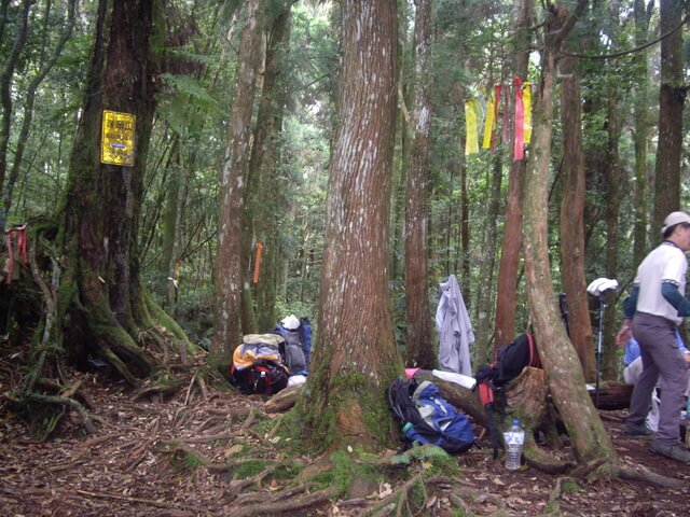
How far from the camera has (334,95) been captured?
13.8 meters

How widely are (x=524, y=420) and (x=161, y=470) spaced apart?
3585 millimetres

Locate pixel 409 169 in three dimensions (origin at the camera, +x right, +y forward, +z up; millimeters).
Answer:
(1133, 9883, 1571)

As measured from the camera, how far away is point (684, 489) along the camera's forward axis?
4.70m

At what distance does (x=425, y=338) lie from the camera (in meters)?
9.80

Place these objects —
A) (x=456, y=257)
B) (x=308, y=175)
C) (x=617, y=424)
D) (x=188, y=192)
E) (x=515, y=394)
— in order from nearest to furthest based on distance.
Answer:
(x=515, y=394) → (x=617, y=424) → (x=188, y=192) → (x=456, y=257) → (x=308, y=175)

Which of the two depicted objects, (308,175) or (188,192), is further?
(308,175)

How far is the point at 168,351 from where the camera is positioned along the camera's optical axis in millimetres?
8555

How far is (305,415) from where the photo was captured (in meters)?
5.42

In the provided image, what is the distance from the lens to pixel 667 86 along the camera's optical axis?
30.7 feet

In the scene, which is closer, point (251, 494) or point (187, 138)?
point (251, 494)

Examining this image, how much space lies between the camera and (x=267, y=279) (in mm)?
14070

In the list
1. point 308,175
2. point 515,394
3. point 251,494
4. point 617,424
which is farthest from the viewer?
point 308,175

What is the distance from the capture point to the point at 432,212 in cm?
1859

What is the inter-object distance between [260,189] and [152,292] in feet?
14.1

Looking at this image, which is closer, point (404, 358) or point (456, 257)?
point (404, 358)

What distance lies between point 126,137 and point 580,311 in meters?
7.27

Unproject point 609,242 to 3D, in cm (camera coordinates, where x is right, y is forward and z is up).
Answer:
(559, 1183, 33)

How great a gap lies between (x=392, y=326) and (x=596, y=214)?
935 cm

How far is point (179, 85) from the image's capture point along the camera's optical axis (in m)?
8.28

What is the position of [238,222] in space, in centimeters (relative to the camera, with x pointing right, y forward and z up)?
(-167, 880, 57)

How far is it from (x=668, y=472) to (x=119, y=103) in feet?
27.4

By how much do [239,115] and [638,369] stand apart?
21.9 ft
